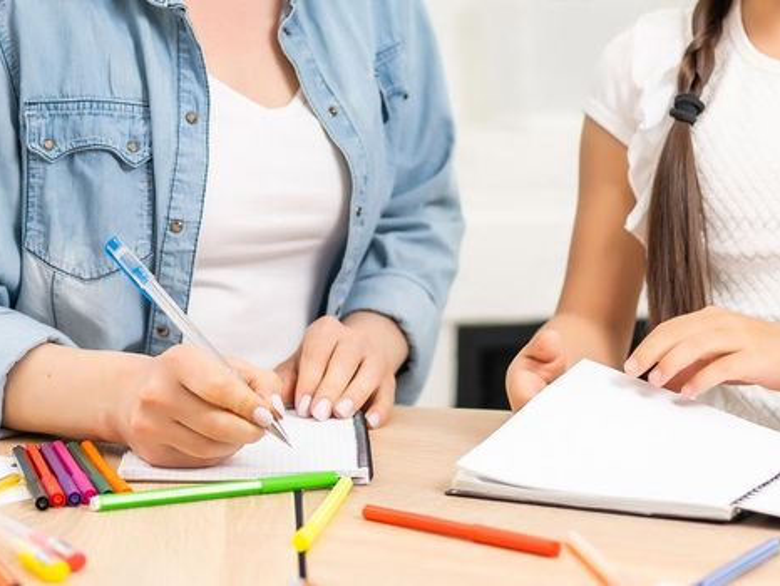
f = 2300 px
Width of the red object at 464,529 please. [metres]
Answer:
0.009 m.
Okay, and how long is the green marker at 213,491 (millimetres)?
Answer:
145 mm.
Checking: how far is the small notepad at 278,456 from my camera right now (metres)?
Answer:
1.447 m.
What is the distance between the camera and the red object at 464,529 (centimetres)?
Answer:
127.0 cm.
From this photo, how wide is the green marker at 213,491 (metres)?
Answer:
0.008 m.
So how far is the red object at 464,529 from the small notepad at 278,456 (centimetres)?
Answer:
21.1 cm.
